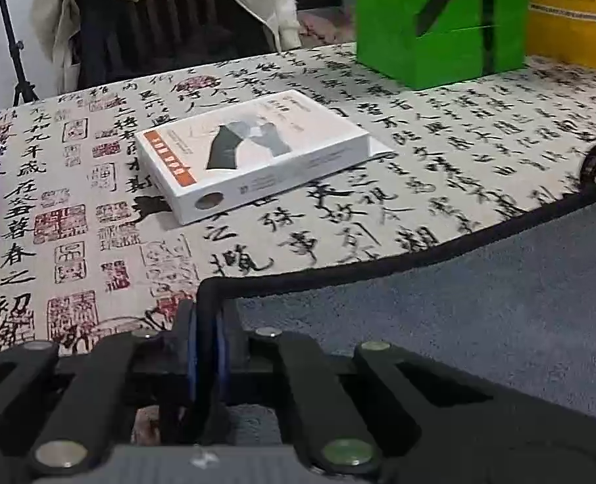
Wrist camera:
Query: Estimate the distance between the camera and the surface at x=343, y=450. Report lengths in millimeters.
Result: around 64mm
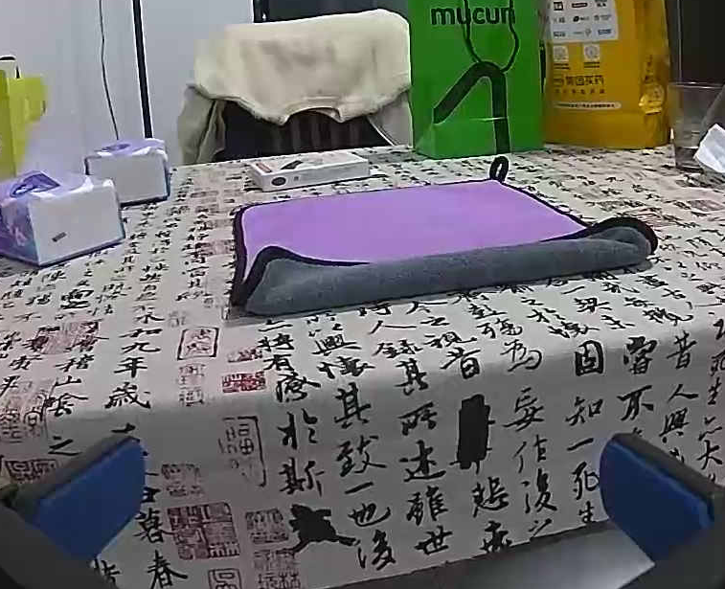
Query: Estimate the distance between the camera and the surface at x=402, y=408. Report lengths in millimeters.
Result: around 359mm
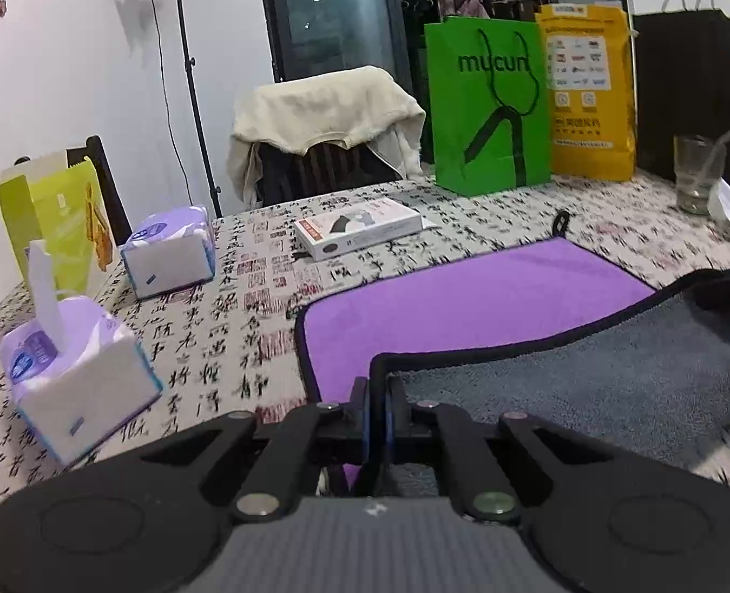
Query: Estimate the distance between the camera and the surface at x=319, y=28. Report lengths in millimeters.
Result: around 1711mm
